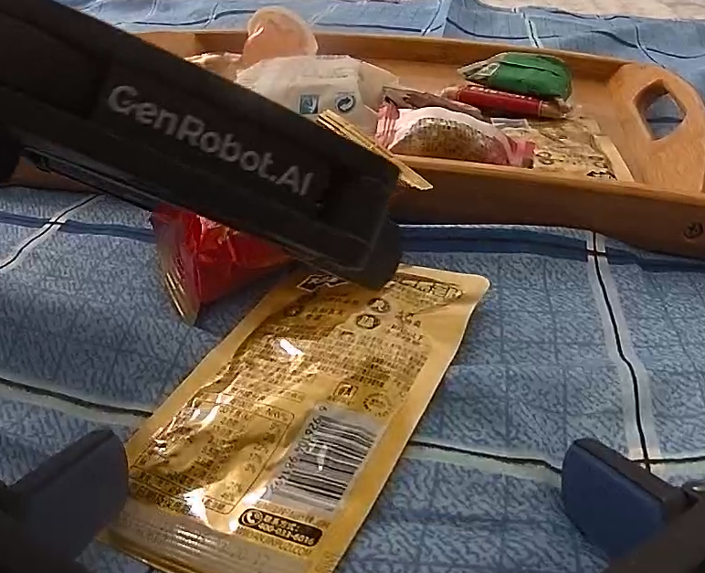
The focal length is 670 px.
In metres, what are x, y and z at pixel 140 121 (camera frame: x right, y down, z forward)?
(-0.032, -0.025, 0.097)

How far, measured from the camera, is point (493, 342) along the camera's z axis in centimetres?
19.6

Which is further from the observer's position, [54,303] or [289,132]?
[54,303]

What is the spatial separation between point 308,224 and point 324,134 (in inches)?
0.60

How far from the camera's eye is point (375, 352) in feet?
0.611

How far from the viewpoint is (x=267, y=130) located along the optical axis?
0.346ft

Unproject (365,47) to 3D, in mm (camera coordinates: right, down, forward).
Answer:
(10, -172, 471)

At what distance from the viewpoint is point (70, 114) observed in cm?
9.3

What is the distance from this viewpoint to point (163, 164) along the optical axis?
101 millimetres

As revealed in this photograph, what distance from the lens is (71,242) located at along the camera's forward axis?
0.819 feet

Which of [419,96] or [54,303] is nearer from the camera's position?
[54,303]

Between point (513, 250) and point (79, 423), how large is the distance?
0.503 ft

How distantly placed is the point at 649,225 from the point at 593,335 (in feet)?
0.225

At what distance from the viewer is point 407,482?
150 millimetres

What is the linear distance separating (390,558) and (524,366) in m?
0.071

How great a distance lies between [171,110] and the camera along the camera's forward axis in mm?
99

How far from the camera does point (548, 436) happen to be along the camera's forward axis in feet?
0.532

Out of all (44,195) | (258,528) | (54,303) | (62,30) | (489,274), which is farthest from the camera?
(44,195)

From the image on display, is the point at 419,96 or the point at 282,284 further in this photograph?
the point at 419,96

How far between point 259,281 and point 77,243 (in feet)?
0.275

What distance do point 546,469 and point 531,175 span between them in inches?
5.01

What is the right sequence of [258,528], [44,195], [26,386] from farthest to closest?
[44,195]
[26,386]
[258,528]

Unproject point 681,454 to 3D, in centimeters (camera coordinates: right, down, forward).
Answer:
(8.3, 4.2, 15.4)
